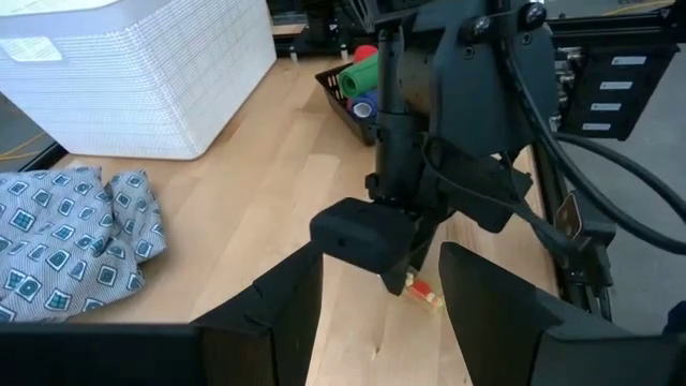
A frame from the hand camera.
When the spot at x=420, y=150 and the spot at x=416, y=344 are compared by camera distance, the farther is the spot at x=416, y=344.
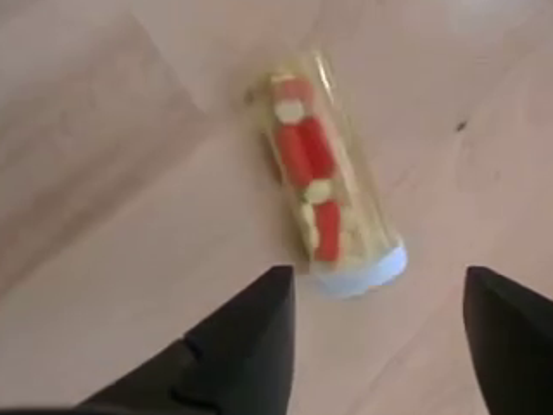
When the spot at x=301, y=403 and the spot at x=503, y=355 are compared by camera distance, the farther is the spot at x=301, y=403.
